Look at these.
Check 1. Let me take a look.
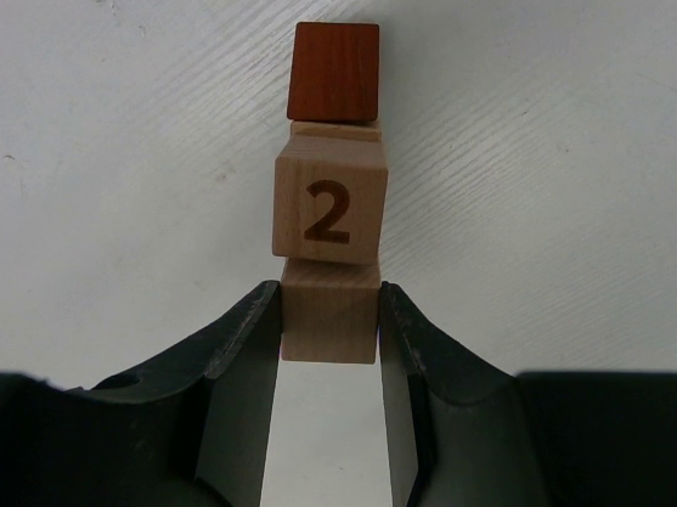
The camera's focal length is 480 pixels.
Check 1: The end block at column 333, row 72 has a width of 1.1 inches.
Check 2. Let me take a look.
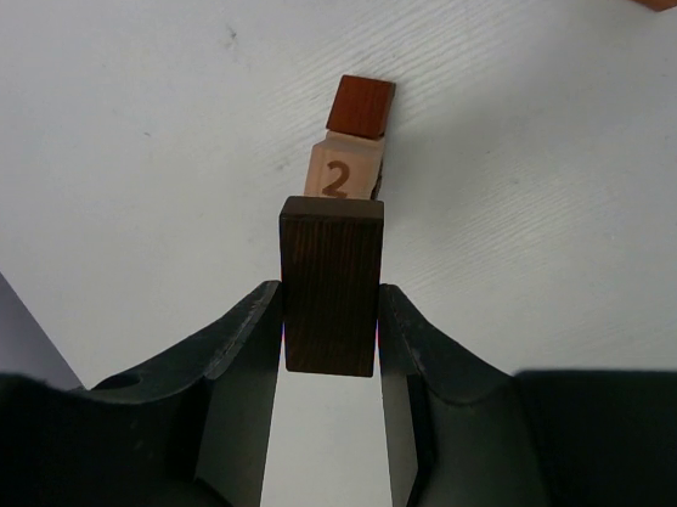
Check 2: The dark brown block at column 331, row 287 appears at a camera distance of 5.7 inches.
